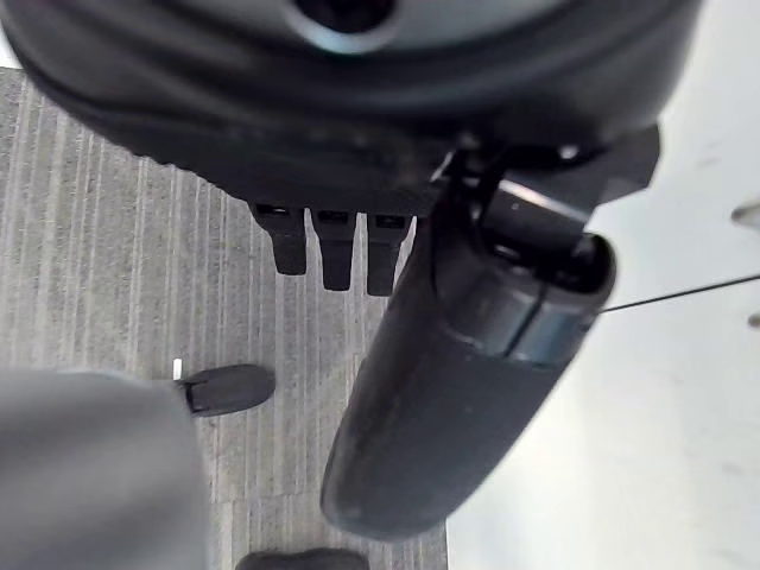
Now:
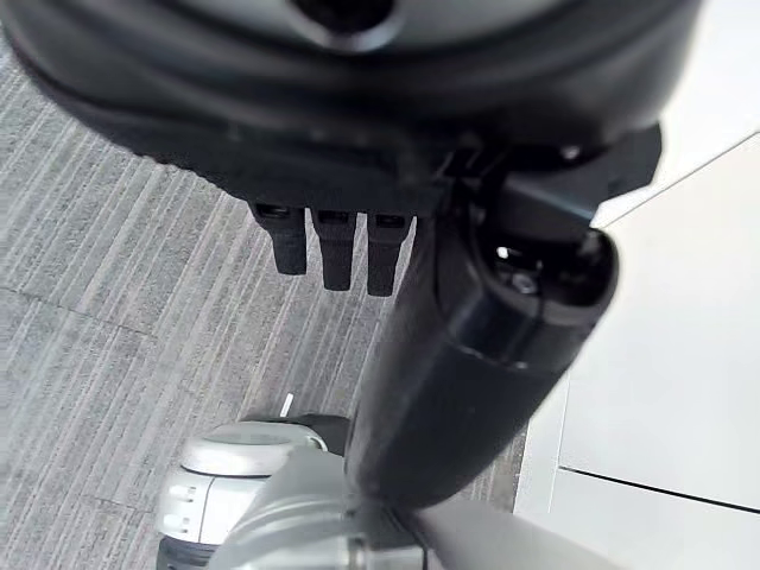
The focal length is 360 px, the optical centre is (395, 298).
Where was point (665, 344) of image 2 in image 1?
hidden
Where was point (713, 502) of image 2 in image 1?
hidden
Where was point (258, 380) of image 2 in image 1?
[134, 356]
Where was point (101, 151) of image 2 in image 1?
out of view
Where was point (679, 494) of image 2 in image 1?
hidden
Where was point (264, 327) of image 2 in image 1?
[120, 299]
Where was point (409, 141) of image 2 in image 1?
on the gripper
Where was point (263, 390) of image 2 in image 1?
[143, 363]
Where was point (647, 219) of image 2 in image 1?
hidden
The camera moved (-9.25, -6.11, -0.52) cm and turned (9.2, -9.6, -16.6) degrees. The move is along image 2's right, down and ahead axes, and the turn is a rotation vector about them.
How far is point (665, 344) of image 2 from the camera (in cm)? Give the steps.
Match in image 1: hidden, so can't triangulate
Estimated depth ≈ 45.1 cm
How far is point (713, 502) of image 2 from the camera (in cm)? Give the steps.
Match in image 1: hidden, so can't triangulate
Estimated depth ≈ 33.7 cm
